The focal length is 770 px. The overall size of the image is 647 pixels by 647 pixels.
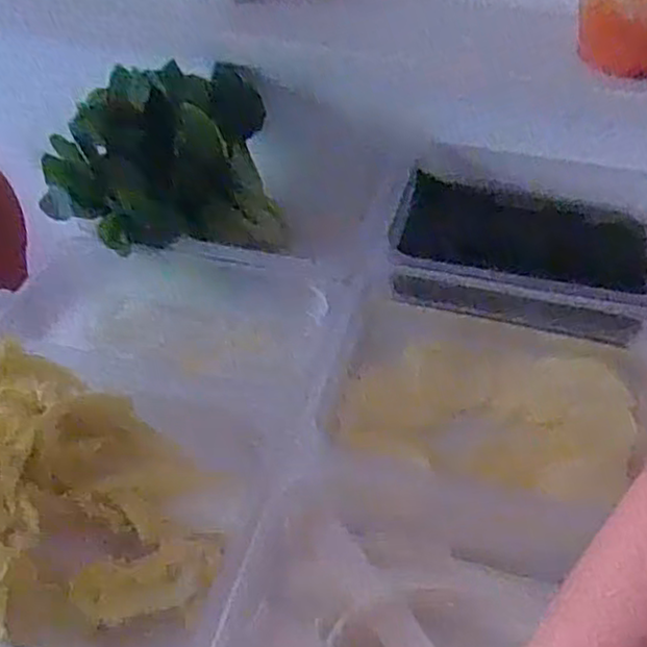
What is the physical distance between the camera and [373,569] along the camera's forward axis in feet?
2.011

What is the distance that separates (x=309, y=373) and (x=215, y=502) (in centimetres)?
16.0

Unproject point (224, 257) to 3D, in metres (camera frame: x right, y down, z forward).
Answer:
(-0.108, -0.071, 0.842)

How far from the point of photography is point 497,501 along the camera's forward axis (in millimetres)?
666

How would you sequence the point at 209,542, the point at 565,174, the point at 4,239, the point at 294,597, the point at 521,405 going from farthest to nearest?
the point at 4,239
the point at 565,174
the point at 521,405
the point at 209,542
the point at 294,597

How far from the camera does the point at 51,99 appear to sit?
1.054m

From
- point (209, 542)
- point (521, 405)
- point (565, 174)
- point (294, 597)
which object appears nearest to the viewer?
point (294, 597)

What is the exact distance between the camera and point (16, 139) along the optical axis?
1.106 m

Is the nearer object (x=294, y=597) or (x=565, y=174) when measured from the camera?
(x=294, y=597)

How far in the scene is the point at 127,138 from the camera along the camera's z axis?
0.891m

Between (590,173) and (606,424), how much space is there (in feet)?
1.231

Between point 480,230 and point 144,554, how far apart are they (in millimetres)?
609

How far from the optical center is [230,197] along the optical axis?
37.26 inches

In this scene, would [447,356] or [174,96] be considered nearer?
[447,356]

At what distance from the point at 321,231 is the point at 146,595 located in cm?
50.6

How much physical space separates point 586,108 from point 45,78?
693mm

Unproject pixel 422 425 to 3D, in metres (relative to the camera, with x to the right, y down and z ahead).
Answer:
(0.094, 0.097, 0.723)

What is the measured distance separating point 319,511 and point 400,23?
0.776 metres

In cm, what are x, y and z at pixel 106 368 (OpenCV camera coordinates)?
(-20.0, 4.2, 70.7)

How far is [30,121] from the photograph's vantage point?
3.548ft

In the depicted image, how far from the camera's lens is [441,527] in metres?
0.643

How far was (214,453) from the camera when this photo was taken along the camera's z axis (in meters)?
0.686

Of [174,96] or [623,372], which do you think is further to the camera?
[174,96]
